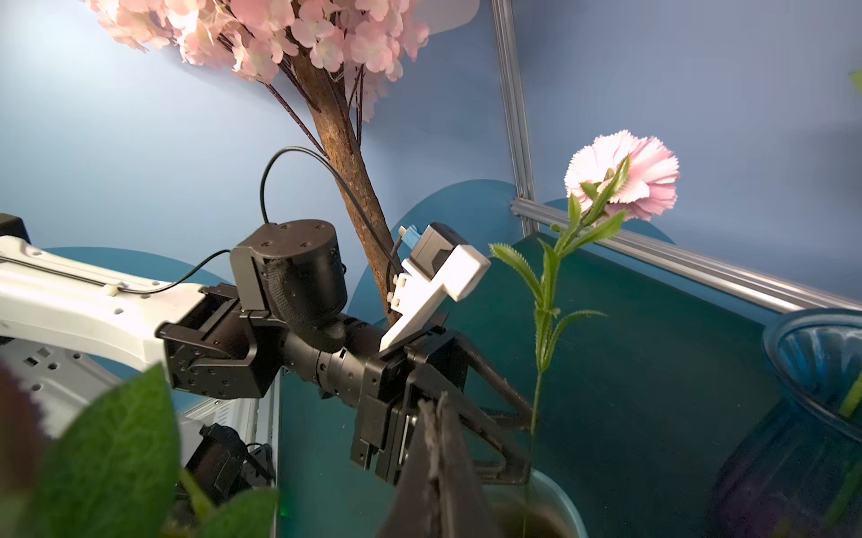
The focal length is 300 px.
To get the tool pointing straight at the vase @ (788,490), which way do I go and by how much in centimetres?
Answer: 27.6 to the right and 16.9 down
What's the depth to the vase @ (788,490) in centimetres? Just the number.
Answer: 23.4
